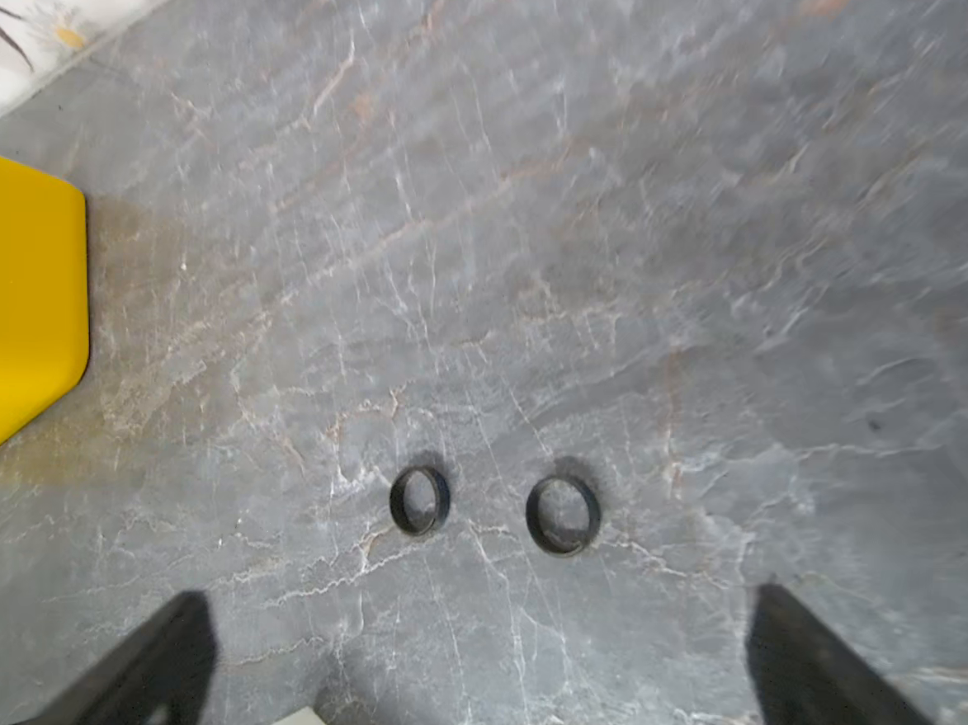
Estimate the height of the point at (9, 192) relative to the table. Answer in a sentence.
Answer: It's 5.9 cm up.
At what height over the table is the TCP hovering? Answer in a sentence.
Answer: The tips are 9.9 cm up.
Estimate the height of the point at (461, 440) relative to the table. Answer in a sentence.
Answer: It's 0.0 cm up.
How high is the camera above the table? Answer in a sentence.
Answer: It's 19.0 cm up.
